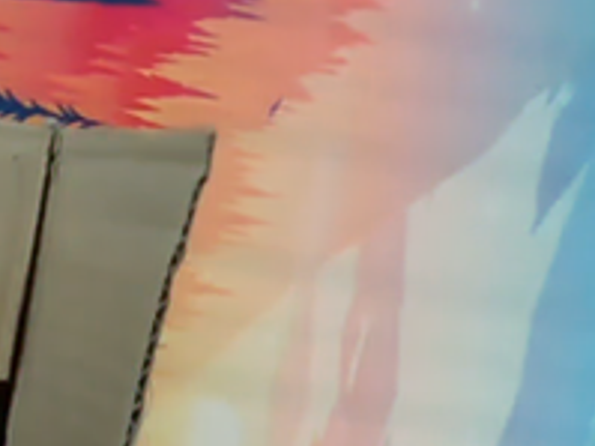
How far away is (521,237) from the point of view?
1.459ft

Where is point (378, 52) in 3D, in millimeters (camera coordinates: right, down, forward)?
(25, -53, 441)

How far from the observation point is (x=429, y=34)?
1.453ft

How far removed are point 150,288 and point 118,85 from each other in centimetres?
20.8

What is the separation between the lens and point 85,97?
43.1 centimetres

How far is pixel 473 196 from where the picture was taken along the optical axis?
0.443 meters

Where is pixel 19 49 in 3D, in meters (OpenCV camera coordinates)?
(-0.088, -0.056, 0.429)

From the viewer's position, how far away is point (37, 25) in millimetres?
430

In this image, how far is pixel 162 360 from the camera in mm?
431

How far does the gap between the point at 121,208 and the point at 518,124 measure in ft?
0.762

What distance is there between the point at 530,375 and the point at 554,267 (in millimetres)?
35

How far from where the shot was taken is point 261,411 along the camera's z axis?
1.425 ft

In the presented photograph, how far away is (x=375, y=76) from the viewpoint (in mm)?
441

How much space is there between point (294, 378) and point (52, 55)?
0.129 metres

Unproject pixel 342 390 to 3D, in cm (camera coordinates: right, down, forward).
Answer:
(1.4, 5.3, 43.7)

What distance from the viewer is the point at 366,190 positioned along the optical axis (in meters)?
0.440
